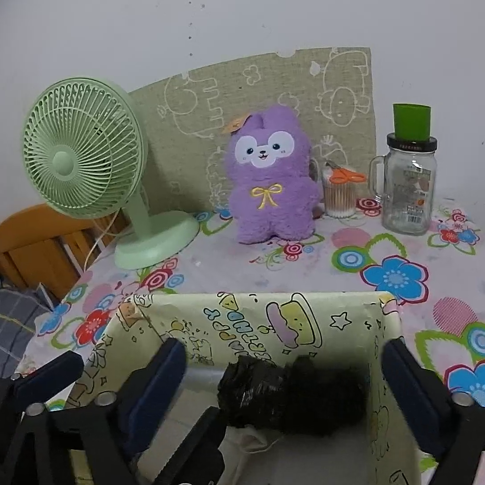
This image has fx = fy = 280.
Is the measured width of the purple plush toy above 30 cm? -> nope
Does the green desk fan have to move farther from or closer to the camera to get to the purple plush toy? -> farther
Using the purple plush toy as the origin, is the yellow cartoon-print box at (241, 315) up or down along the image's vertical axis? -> down
